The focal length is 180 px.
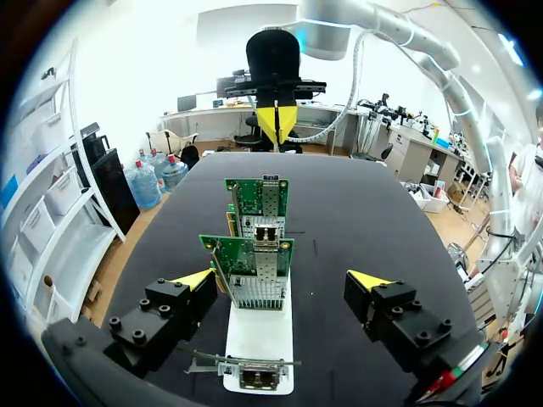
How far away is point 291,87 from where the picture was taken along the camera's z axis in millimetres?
195

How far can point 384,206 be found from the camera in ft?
1.306

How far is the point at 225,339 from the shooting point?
17.0 centimetres

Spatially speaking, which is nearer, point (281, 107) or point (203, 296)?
point (203, 296)

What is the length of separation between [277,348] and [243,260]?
0.442 feet

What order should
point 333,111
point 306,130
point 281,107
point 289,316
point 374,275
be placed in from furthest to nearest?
1. point 306,130
2. point 333,111
3. point 374,275
4. point 289,316
5. point 281,107

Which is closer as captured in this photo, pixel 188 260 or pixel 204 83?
pixel 188 260

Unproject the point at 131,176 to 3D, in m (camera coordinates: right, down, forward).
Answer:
(-1.411, -0.291, 1.251)

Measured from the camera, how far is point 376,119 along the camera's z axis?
6.015 ft

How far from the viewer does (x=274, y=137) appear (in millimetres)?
175

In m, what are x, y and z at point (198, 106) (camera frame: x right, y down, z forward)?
(-1.271, -1.586, 2.271)

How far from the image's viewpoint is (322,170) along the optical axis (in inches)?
20.63

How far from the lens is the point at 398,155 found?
61.55 inches

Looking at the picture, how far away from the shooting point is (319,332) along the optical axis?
18.4cm

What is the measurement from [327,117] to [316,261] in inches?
108.50

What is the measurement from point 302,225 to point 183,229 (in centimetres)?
23.5

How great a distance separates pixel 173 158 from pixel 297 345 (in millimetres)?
1581

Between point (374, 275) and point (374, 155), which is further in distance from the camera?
point (374, 155)

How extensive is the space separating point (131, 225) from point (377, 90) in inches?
146.27

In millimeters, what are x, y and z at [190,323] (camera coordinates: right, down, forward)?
(-41, 53, 61)

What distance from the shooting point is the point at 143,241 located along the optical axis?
27.7 centimetres

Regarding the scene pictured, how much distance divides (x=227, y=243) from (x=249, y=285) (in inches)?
2.08

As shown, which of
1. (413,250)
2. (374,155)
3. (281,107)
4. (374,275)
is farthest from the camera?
(374,155)
